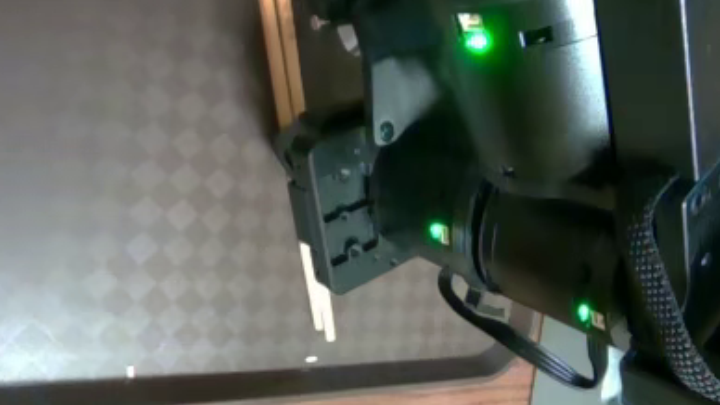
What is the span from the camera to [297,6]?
0.32m

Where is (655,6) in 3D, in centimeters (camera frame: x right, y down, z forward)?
(5.6, -3.7, 11.5)

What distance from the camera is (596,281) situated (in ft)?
0.52

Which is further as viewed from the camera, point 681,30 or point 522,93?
point 522,93

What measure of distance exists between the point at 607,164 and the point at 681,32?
3.8 centimetres

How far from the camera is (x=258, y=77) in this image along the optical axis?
31.5cm

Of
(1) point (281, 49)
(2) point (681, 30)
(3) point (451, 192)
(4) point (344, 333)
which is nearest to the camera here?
(2) point (681, 30)

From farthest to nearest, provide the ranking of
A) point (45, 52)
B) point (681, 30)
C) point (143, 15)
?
point (143, 15), point (45, 52), point (681, 30)

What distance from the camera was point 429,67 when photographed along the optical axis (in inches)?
8.76

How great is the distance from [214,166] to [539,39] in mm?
208

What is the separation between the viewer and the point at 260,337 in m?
0.33

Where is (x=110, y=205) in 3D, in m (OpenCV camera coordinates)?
(-0.116, 0.002, 0.281)

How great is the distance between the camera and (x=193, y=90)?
297mm

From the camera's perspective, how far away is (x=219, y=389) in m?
0.32

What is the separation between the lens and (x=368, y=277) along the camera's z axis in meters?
0.25

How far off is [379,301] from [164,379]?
133mm

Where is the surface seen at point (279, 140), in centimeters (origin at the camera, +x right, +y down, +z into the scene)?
(-3.3, -2.5, 24.7)

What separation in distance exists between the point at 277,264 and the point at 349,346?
0.07m

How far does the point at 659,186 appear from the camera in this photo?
133 millimetres

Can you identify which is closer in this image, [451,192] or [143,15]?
[451,192]

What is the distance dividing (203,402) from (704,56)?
27.5cm

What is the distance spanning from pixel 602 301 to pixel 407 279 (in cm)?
22.4

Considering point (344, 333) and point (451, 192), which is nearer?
point (451, 192)
